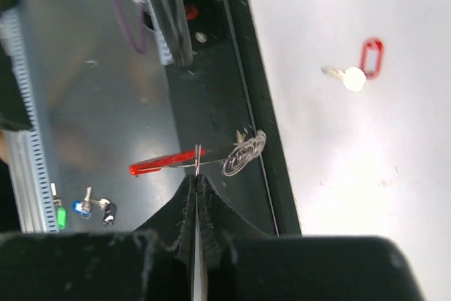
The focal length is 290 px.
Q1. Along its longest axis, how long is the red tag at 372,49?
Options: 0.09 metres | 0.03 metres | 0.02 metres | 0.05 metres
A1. 0.05 metres

